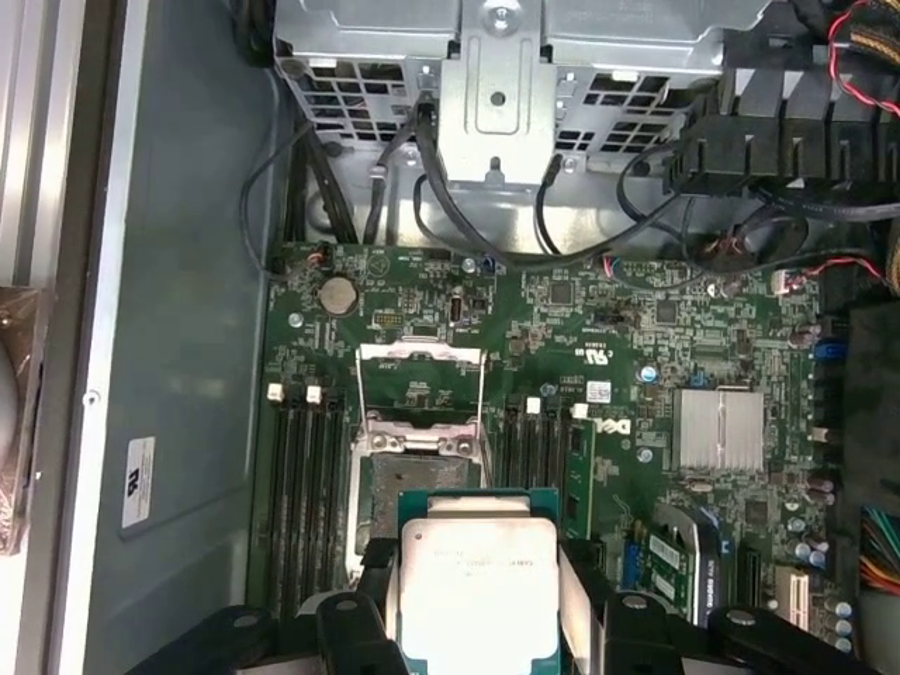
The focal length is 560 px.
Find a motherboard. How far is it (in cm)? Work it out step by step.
Location: (429, 369)
Endpoints: (257, 426), (816, 459)
Span in pixels = √((816 − 257)² + (459 − 426)²) = 560 px
Real span ≈ 30.4 cm
Distance from the camera = focal length × real span / span in pixels = 560 × 30.4 / 560 = 30.4 cm
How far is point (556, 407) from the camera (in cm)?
29.5
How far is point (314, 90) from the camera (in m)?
0.269
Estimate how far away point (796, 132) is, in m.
0.237
